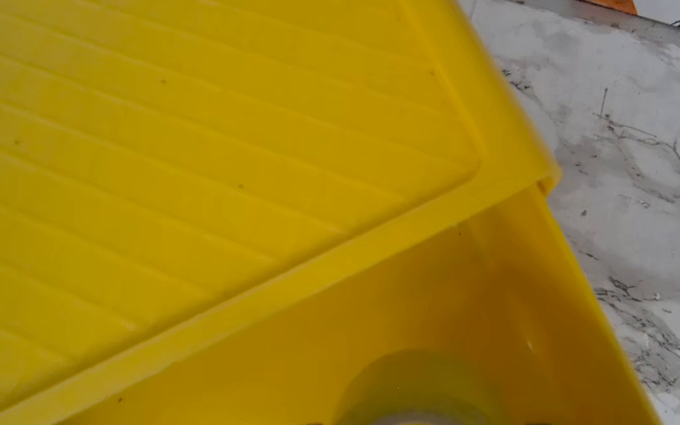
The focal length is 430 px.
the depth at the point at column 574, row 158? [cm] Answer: approximately 30.2 centimetres
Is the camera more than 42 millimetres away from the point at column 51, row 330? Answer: yes
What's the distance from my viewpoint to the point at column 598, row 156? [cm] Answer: approximately 29.9 centimetres
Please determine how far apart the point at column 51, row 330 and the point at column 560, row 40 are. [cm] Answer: approximately 37.3 centimetres
